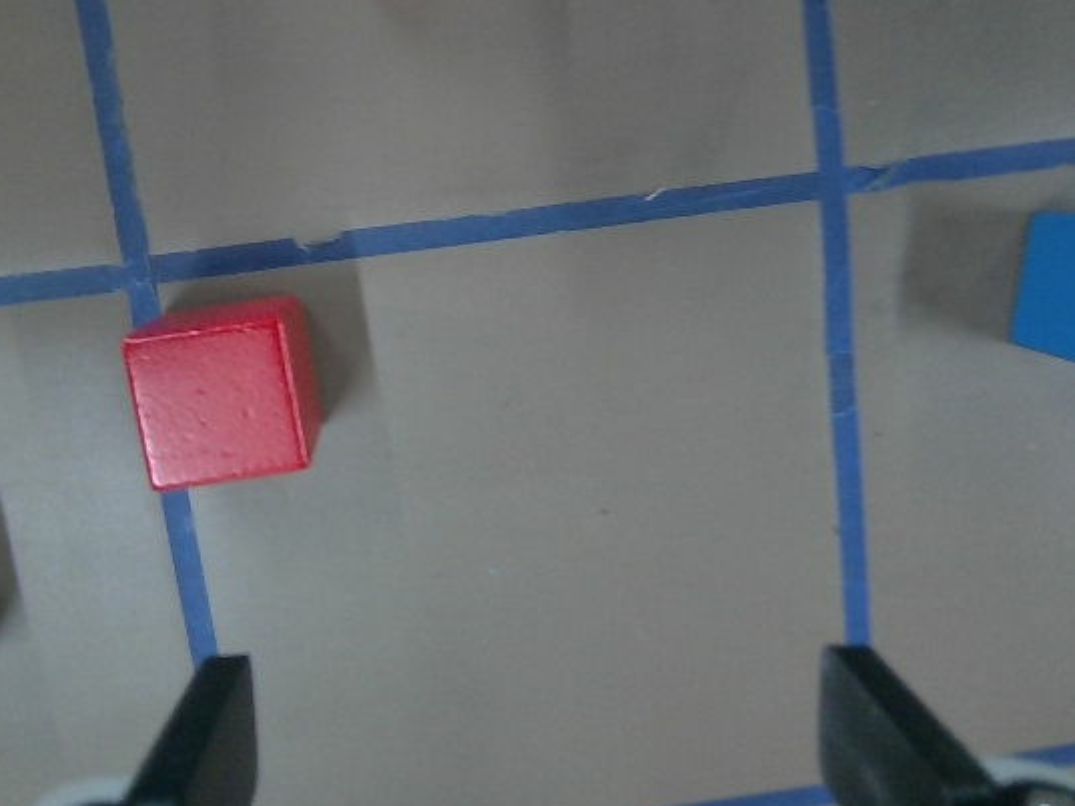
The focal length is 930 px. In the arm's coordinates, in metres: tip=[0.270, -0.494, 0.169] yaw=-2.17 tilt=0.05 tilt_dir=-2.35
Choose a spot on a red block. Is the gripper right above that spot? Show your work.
Red block: at (219, 375)
Where the gripper would land: (473, 447)
Offset right in the picture: about -0.078 m
Offset up in the picture: about 0.036 m
Picture right, in the arm's axes = (cos(yaw), sin(yaw)) = (cos(-2.17), sin(-2.17)) = (-0.564, -0.826)
Picture up, in the arm's axes = (-sin(yaw), cos(yaw)) = (0.826, -0.564)
Move = offset right * picture right + offset up * picture up = -0.078 * (-0.564, -0.826) + 0.036 * (0.826, -0.564) = (0.074, 0.044) m
New position = tip + move = (0.270, -0.494) + (0.074, 0.044) = (0.344, -0.450) m
Distance to move = sqrt(0.074^2 + 0.044^2) = 0.086 m
Lined up (within 0.02 m)? 0.086 >= 0.02, so no
